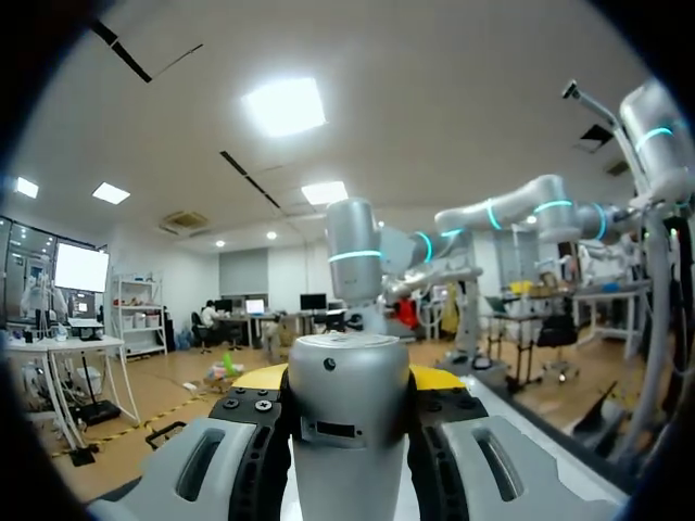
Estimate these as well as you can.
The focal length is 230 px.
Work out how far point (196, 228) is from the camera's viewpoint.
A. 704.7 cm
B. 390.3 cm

B.

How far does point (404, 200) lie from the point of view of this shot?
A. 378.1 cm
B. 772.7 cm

A.

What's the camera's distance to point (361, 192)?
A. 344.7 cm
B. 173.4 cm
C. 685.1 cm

A.

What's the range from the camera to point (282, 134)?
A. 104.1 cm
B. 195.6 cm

B.

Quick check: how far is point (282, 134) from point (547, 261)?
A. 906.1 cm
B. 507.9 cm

B.

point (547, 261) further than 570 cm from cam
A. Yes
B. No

B.

